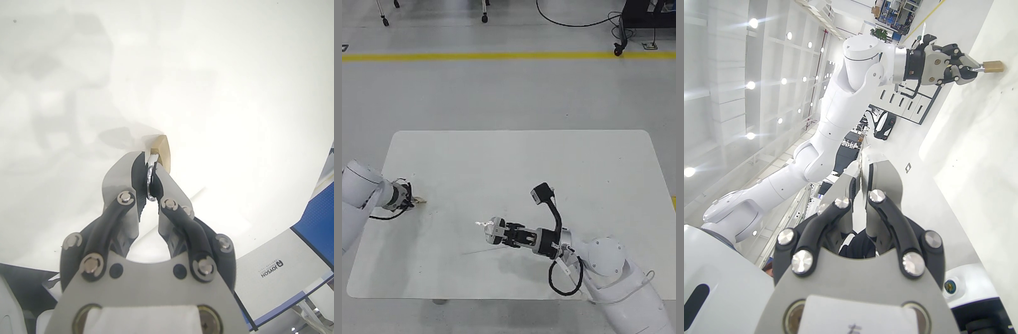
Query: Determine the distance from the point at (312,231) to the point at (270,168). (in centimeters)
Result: 327.2 cm
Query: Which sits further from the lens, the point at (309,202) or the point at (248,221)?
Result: the point at (309,202)
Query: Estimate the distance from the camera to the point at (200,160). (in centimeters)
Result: 19.6 cm
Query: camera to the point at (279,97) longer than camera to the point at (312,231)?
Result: no
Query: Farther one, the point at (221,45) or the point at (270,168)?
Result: the point at (270,168)
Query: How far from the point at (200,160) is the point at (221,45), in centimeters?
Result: 11.7 cm
